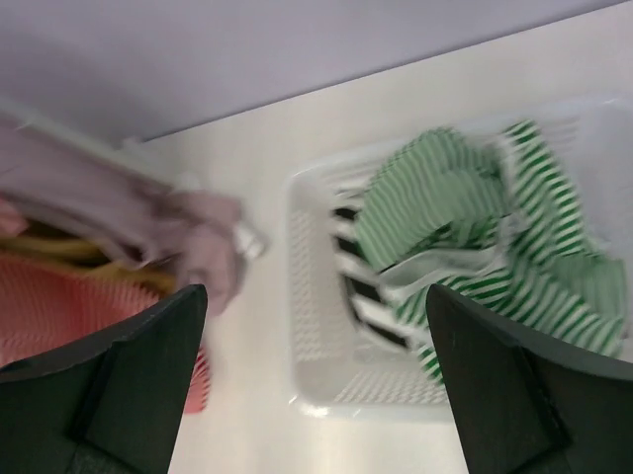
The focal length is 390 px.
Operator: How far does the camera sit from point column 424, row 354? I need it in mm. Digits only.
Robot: 339
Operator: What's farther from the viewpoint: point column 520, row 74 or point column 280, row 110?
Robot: point column 280, row 110
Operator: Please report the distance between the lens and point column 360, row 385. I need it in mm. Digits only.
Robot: 400
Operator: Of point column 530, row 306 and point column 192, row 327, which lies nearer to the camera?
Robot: point column 192, row 327
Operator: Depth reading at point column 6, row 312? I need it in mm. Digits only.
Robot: 425
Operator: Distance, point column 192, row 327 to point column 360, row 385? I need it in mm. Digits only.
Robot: 306
